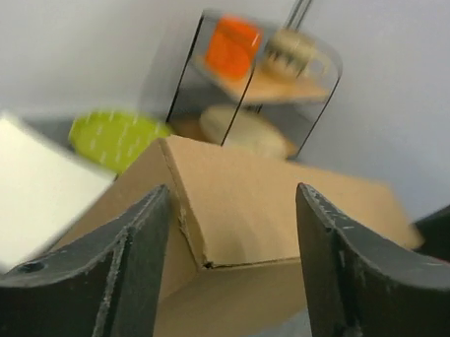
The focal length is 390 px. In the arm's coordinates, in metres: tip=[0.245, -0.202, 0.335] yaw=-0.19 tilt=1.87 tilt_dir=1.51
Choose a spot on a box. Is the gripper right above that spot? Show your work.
Box: at (230, 274)
Spot straight below the gripper: (223, 214)
Gap right in the picture ~ 0.009 m
Gap up in the picture ~ -0.016 m
Picture right, in the arm's axes = (cos(yaw), sin(yaw)) = (cos(-0.19), sin(-0.19)) = (0.982, -0.189)
Picture up, in the arm's axes = (-sin(yaw), cos(yaw)) = (0.189, 0.982)
Move = gap right * picture right + gap up * picture up = 0.009 * (0.982, -0.189) + (-0.016) * (0.189, 0.982) = (0.006, -0.017) m
Target = tip + move = (0.245, -0.202) + (0.006, -0.017) = (0.251, -0.219) m
Length of the move = sqrt(0.006**2 + (-0.017)**2) = 0.018 m
Lined up (within 0.02 m)? 0.018 < 0.02, so yes
